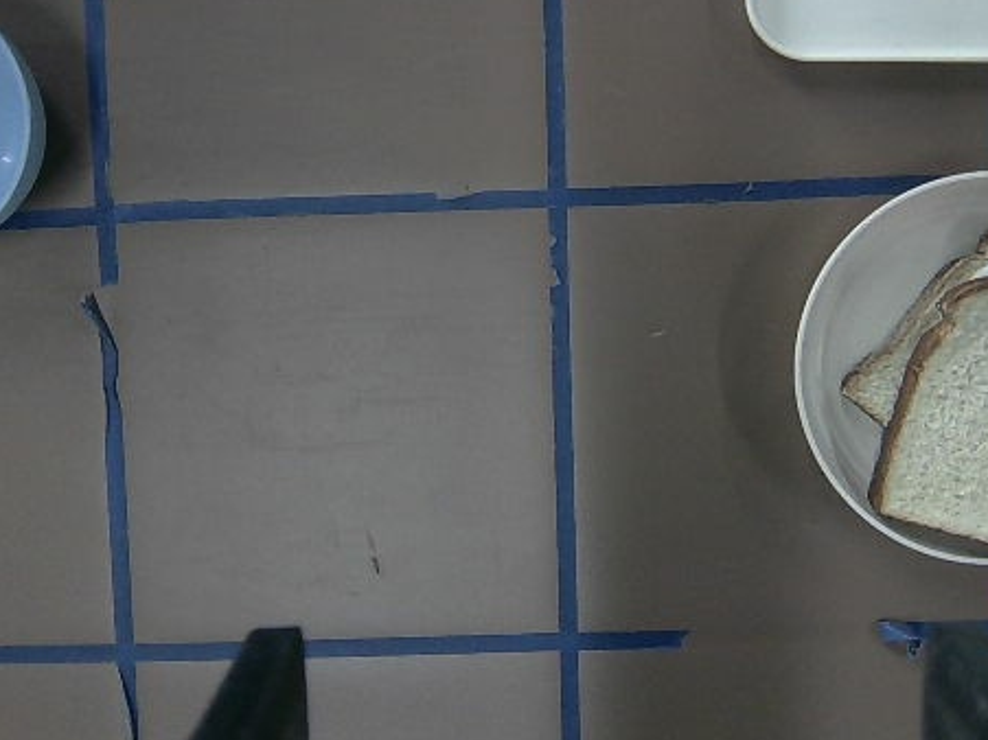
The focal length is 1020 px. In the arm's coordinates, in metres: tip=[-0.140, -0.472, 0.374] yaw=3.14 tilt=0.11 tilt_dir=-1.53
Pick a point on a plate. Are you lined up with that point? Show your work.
Plate: pixel (829, 419)
Where the gripper would land: (561, 397)
Gap right in the image ≈ 0.138 m
Gap up in the image ≈ -0.013 m
Image right, in the arm's axes = (cos(yaw), sin(yaw)) = (cos(3.14), sin(3.14)) = (-1.000, 0.002)
Image up, in the arm's axes = (-sin(yaw), cos(yaw)) = (-0.002, -1.000)
Move = gap right * image right + gap up * image up = 0.138 * (-1.000, 0.002) + (-0.013) * (-0.002, -1.000) = (-0.138, 0.013) m
New position = tip + move = (-0.140, -0.472) + (-0.138, 0.013) = (-0.278, -0.459) m
Distance to move = sqrt((-0.138)^2 + 0.013^2) = 0.139 m
Lined up (within 0.02 m)? 0.139 >= 0.02, so no
